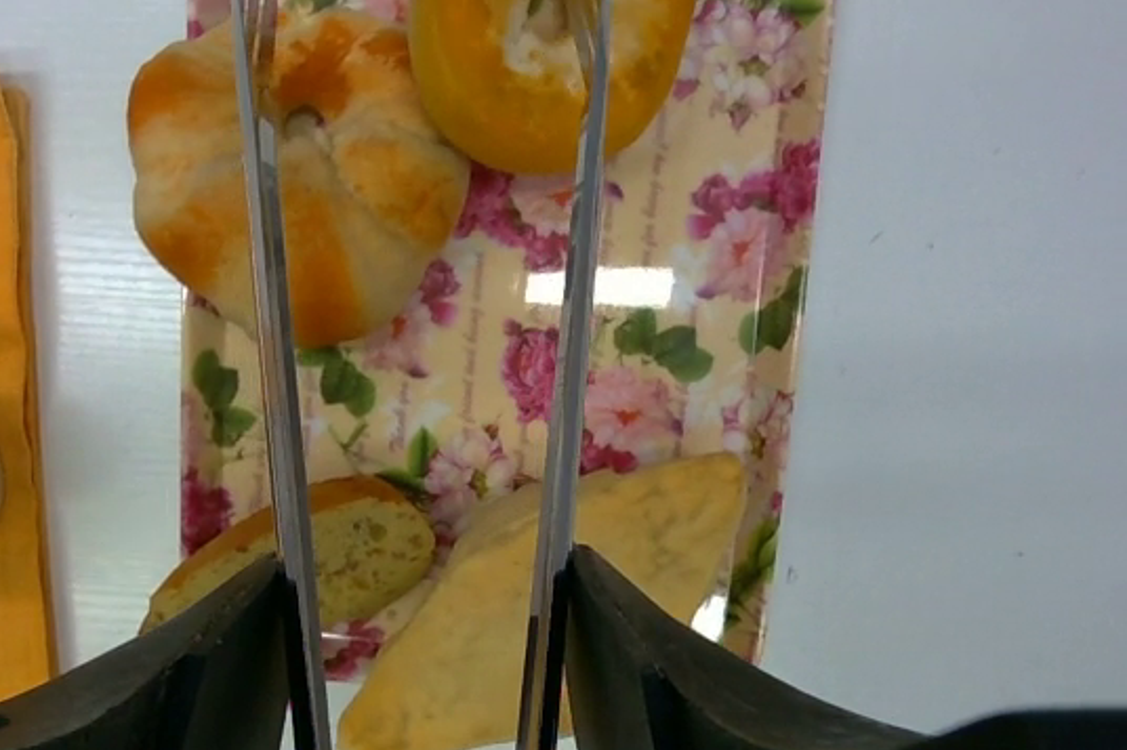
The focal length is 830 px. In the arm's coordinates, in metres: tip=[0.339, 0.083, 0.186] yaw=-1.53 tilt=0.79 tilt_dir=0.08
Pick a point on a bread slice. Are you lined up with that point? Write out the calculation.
Bread slice: at (373, 538)
Spot straight below the gripper: (462, 474)
Error right in the picture ~ -0.028 m
Error up in the picture ~ -0.019 m
Picture right, in the arm's axes = (cos(yaw), sin(yaw)) = (cos(-1.53), sin(-1.53)) = (0.041, -0.999)
Picture up, in the arm's axes = (-sin(yaw), cos(yaw)) = (0.999, 0.041)
Move = error right * picture right + error up * picture up = -0.028 * (0.041, -0.999) + (-0.019) * (0.999, 0.041) = (-0.020, 0.027) m
Goal = tip + move = (0.339, 0.083) + (-0.020, 0.027) = (0.319, 0.110) m
Length of the move = sqrt((-0.020)**2 + 0.027**2) = 0.034 m
Lined up (within 0.02 m)? 0.034 >= 0.02, so no
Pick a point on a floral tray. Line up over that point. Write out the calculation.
Floral tray: at (434, 406)
Spot straight below the gripper: (462, 474)
Error right in the picture ~ -0.010 m
Error up in the picture ~ 0.024 m
Picture right, in the arm's axes = (cos(yaw), sin(yaw)) = (cos(-1.53), sin(-1.53)) = (0.041, -0.999)
Picture up, in the arm's axes = (-sin(yaw), cos(yaw)) = (0.999, 0.041)
Move = error right * picture right + error up * picture up = -0.010 * (0.041, -0.999) + 0.024 * (0.999, 0.041) = (0.024, 0.011) m
Goal = tip + move = (0.339, 0.083) + (0.024, 0.011) = (0.363, 0.094) m
Length of the move = sqrt(0.024**2 + 0.011**2) = 0.026 m
Lined up before moving (within 0.02 m)? 0.026 >= 0.02, so no
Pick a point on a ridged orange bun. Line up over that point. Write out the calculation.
Ridged orange bun: at (493, 66)
Spot straight below the gripper: (462, 474)
Error right in the picture ~ 0.012 m
Error up in the picture ~ 0.121 m
Picture right, in the arm's axes = (cos(yaw), sin(yaw)) = (cos(-1.53), sin(-1.53)) = (0.041, -0.999)
Picture up, in the arm's axes = (-sin(yaw), cos(yaw)) = (0.999, 0.041)
Move = error right * picture right + error up * picture up = 0.012 * (0.041, -0.999) + 0.121 * (0.999, 0.041) = (0.121, -0.007) m
Goal = tip + move = (0.339, 0.083) + (0.121, -0.007) = (0.460, 0.076) m
Length of the move = sqrt(0.121**2 + (-0.007)**2) = 0.121 m
Lined up before moving (within 0.02 m)? 0.121 >= 0.02, so no
